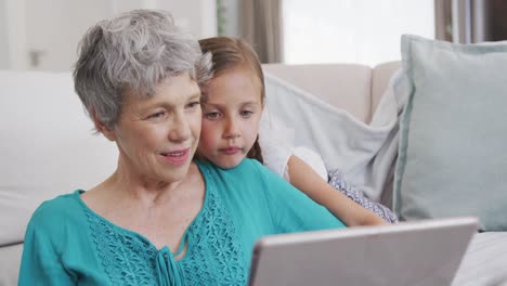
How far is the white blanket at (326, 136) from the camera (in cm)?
237.8
